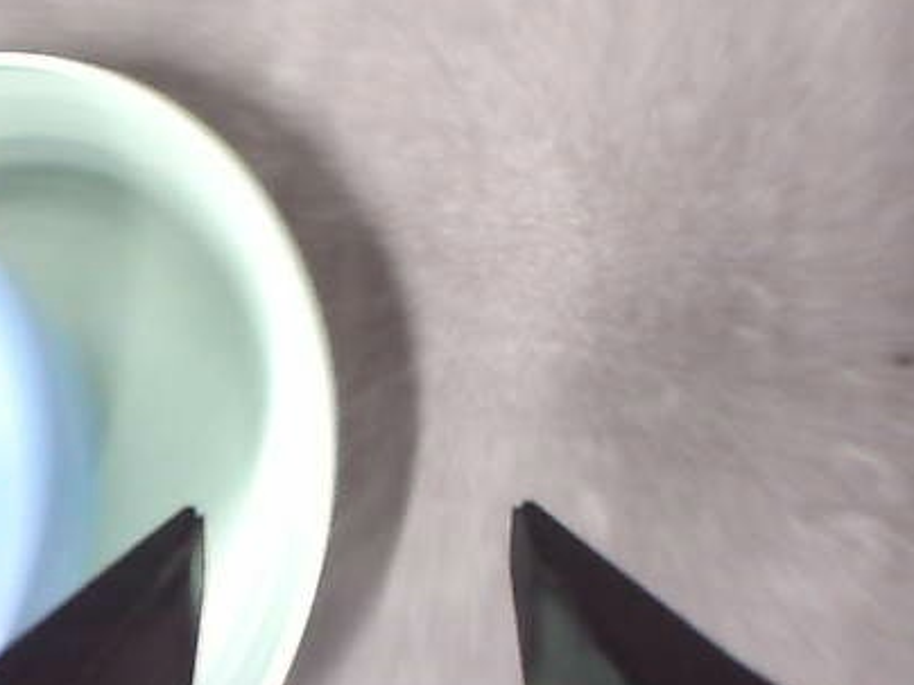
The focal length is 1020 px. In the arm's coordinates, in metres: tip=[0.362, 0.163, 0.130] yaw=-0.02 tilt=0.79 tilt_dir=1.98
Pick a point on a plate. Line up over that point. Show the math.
Plate: pixel (256, 344)
Spot straight below the gripper: (540, 585)
Offset right in the picture ≈ -0.059 m
Offset up in the picture ≈ 0.053 m
Picture right, in the arm's axes = (cos(yaw), sin(yaw)) = (cos(-0.02), sin(-0.02)) = (1.000, -0.020)
Picture up, in the arm's axes = (-sin(yaw), cos(yaw)) = (0.020, 1.000)
Move = offset right * picture right + offset up * picture up = -0.059 * (1.000, -0.020) + 0.053 * (0.020, 1.000) = (-0.058, 0.054) m
Goal = tip + move = (0.362, 0.163) + (-0.058, 0.054) = (0.304, 0.217) m
Distance to move = sqrt((-0.058)^2 + 0.054^2) = 0.079 m
Lined up already (within 0.02 m)? 0.079 >= 0.02, so no
